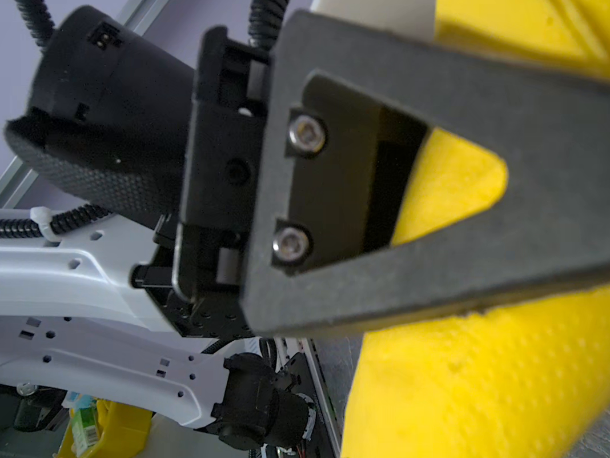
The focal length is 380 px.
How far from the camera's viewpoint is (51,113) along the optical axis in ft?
0.492

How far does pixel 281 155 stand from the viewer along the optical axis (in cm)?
8.2

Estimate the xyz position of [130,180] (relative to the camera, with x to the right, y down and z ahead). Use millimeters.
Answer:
(-61, -16, 159)

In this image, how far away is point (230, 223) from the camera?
0.349 ft

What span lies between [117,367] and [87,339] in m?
0.032

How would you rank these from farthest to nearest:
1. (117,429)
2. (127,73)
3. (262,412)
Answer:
(117,429) → (262,412) → (127,73)

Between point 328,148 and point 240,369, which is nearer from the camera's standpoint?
point 328,148

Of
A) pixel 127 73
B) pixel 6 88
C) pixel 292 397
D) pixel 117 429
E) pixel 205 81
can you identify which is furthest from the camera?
pixel 117 429

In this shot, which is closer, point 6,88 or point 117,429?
point 6,88

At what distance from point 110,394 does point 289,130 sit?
361 mm

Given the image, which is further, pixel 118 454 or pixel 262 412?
pixel 118 454

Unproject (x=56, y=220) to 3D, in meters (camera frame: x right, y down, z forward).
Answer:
(-0.131, -0.002, 0.244)

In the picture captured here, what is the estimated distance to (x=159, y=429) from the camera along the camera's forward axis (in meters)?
0.792

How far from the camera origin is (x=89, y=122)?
0.501 ft

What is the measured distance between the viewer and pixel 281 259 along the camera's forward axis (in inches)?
3.21

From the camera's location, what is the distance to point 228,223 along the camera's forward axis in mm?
106

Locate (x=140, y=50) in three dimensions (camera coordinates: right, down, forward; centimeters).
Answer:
(-5.7, -6.0, 16.0)

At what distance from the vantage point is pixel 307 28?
0.254ft

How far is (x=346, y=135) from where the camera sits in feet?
0.265

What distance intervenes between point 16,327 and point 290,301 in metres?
0.336

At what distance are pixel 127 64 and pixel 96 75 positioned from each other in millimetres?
11

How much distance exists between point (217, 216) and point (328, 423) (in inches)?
17.55

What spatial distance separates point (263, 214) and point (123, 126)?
0.093 meters
